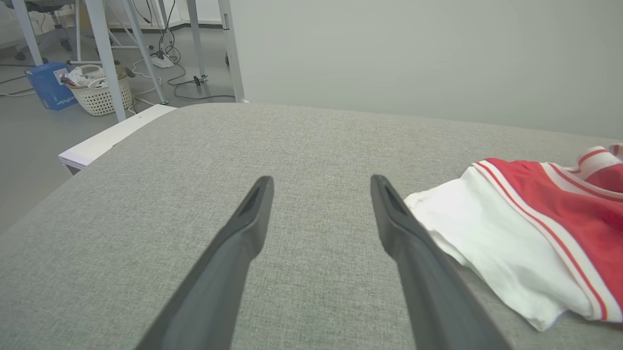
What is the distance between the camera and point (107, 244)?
Around 19 cm.
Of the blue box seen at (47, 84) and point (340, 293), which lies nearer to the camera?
That would be point (340, 293).
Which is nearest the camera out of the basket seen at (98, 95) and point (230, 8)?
The nearer one is point (230, 8).
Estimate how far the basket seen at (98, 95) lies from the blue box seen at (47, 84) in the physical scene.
Approximately 30 cm.
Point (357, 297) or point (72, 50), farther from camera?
Point (72, 50) is more distant.
